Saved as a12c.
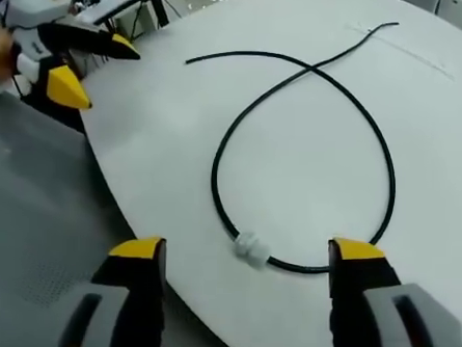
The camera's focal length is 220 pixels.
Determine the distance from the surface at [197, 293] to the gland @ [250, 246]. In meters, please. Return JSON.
{"value_m": 0.068}
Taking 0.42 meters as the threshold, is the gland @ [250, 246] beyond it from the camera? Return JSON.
{"value": false}
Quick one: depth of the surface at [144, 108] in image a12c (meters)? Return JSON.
{"value_m": 0.329}
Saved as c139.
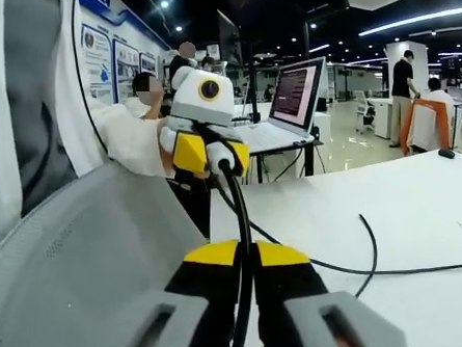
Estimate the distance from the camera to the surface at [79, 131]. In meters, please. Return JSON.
{"value_m": 0.255}
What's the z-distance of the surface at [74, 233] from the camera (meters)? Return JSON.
{"value_m": 0.192}
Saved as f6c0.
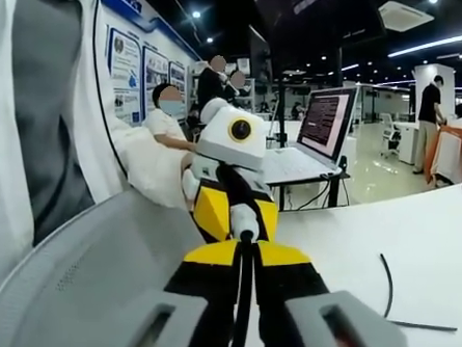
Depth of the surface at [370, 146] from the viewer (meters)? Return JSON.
{"value_m": 3.984}
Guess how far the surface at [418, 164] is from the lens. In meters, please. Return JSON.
{"value_m": 2.473}
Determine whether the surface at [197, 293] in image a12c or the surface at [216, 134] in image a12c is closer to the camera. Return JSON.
{"value": "surface at [197, 293] in image a12c"}
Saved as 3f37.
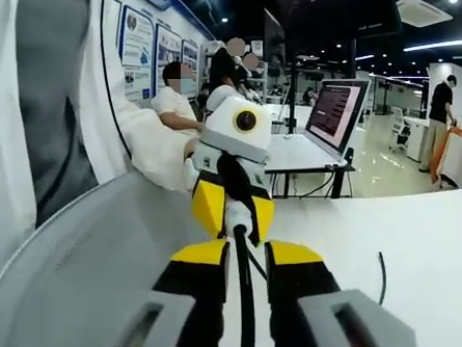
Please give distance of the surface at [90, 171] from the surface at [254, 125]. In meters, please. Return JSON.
{"value_m": 0.223}
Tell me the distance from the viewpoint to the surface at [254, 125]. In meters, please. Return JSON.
{"value_m": 0.238}
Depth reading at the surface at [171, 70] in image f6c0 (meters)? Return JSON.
{"value_m": 3.176}
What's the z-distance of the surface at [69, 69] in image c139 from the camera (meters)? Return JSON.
{"value_m": 0.226}
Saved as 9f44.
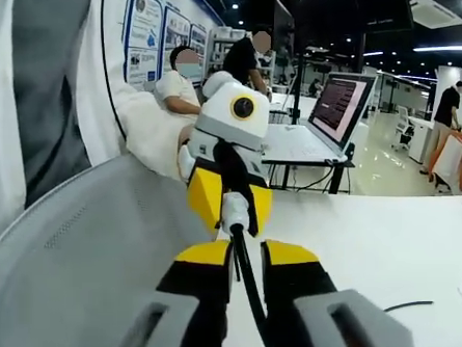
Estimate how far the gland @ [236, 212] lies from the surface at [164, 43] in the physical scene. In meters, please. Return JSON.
{"value_m": 2.709}
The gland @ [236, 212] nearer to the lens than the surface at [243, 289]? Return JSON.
{"value": true}
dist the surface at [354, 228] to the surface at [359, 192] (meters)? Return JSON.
{"value_m": 1.883}
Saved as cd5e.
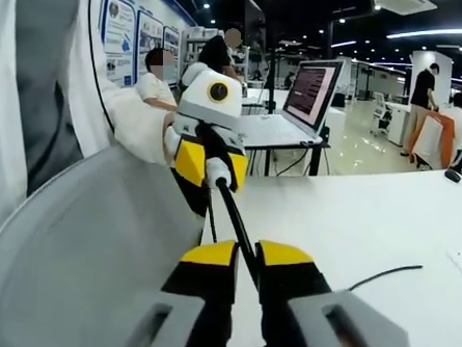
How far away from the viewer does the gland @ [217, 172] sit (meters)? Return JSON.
{"value_m": 0.179}
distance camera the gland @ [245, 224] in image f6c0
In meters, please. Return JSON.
{"value_m": 0.146}
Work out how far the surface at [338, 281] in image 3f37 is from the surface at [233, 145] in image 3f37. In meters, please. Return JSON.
{"value_m": 0.342}
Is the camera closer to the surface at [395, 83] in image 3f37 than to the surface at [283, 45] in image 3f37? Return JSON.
{"value": false}
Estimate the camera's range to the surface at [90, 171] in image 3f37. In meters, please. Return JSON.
{"value_m": 0.251}
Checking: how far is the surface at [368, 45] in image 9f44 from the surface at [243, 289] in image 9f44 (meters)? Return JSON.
{"value_m": 5.232}
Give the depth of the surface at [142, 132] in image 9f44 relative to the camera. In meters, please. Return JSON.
{"value_m": 0.293}
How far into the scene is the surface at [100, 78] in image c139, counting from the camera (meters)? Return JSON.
{"value_m": 1.833}
